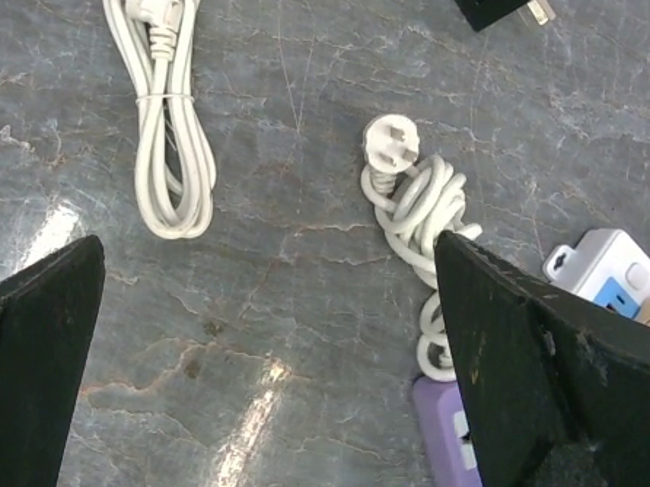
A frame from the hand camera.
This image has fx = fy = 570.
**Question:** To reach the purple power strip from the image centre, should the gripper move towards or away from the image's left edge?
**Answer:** Away from.

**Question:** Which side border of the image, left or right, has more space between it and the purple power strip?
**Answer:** Left.

